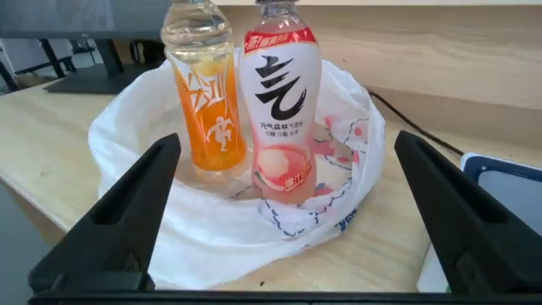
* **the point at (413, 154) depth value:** 10.4 centimetres
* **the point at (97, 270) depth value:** 6.2 centimetres
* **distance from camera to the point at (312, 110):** 23.0 centimetres
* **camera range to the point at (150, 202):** 8.8 centimetres
